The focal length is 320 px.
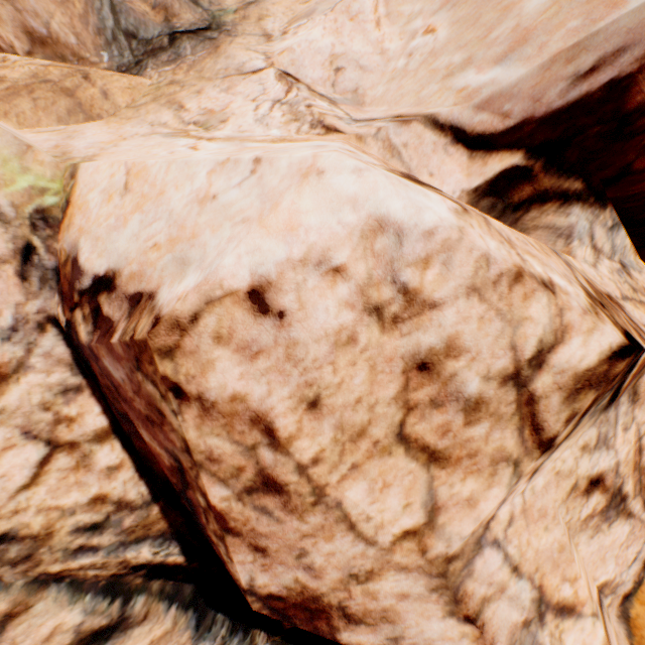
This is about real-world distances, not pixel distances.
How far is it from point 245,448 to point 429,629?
11.4 feet

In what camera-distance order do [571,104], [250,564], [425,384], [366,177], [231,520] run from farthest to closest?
[571,104] → [250,564] → [231,520] → [425,384] → [366,177]

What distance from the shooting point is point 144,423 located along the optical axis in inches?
161

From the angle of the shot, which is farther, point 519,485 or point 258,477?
point 519,485

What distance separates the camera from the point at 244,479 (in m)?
3.68

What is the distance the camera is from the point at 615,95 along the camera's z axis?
4312 millimetres

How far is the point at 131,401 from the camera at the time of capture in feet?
13.2

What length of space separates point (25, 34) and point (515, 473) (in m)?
14.1

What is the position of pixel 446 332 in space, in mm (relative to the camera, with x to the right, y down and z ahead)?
(1313, 101, 3402)

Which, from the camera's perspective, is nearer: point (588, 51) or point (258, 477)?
point (258, 477)

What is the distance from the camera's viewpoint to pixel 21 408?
468cm

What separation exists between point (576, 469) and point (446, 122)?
18.3 feet

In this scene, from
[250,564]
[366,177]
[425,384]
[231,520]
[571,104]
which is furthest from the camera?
[571,104]

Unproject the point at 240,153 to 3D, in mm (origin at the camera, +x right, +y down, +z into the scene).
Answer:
(-1041, -2139, 4086)

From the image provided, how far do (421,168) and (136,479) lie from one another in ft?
23.4

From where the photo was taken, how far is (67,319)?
4.64 metres

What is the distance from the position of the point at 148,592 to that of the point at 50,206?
7.23 metres

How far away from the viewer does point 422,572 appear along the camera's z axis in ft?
13.1

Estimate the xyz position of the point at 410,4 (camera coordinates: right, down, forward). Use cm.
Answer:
(197, -710, 720)

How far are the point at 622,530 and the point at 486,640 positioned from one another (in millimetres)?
3188

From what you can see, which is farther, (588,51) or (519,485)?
(588,51)

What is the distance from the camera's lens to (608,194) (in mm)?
5680

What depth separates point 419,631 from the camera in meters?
4.19
